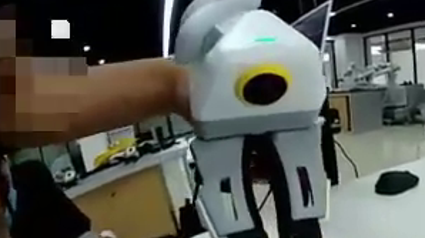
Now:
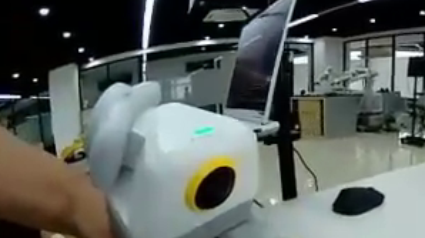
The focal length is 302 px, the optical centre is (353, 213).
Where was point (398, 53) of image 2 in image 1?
[418, 45]
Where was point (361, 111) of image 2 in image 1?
[386, 105]
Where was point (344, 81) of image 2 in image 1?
[367, 77]
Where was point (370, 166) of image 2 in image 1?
[399, 156]
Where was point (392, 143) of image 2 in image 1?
[419, 135]
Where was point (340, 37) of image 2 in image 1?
[359, 33]
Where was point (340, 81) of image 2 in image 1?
[363, 77]
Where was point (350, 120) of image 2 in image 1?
[376, 114]
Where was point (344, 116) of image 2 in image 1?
[370, 110]
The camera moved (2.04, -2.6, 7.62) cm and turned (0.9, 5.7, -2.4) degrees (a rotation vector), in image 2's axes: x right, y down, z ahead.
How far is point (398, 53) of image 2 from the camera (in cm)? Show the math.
Match in image 1: (418, 45)
Lens distortion: too large to triangulate
Estimated depth: about 514.7 cm
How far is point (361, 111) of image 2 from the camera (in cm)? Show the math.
Match in image 1: (386, 105)
Lens distortion: too large to triangulate
Estimated depth: about 499.6 cm
